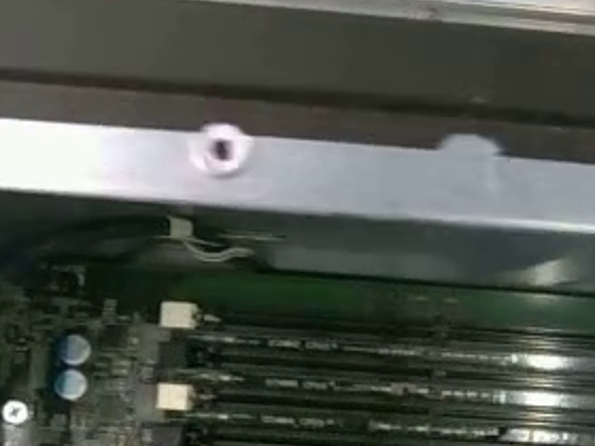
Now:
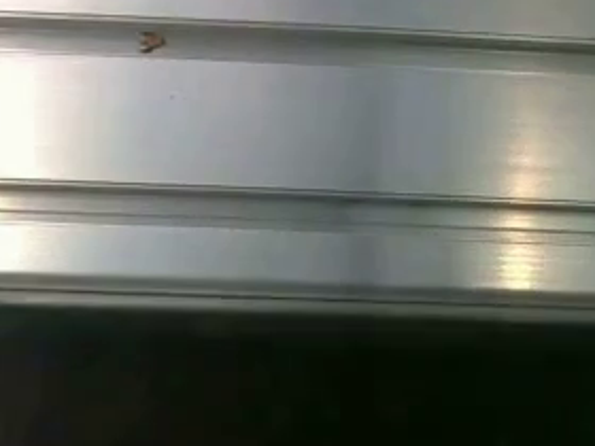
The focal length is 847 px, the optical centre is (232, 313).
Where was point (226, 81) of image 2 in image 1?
hidden
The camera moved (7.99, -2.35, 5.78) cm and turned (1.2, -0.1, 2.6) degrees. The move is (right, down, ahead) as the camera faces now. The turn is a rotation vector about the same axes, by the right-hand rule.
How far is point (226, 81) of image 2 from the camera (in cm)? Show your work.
Match in image 1: hidden, so can't triangulate
Depth by eye ≈ 20.0 cm
